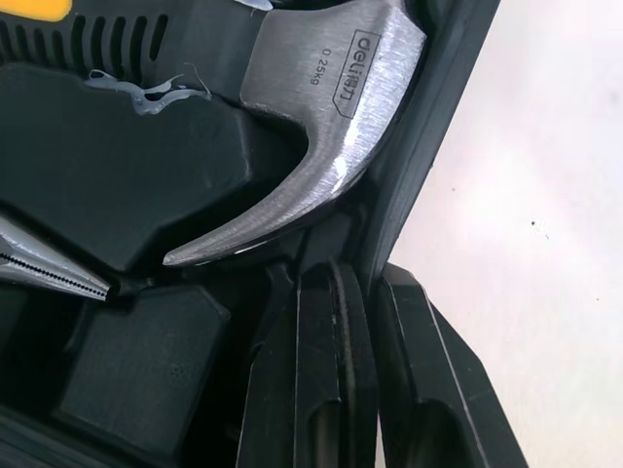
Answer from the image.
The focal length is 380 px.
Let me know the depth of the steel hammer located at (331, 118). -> Estimated at 80 mm.
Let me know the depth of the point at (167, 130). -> Estimated at 88 mm.
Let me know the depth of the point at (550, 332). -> Estimated at 102 mm.
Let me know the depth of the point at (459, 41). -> Estimated at 76 mm.
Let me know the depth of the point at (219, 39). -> Estimated at 91 mm.
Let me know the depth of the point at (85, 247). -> Estimated at 90 mm.
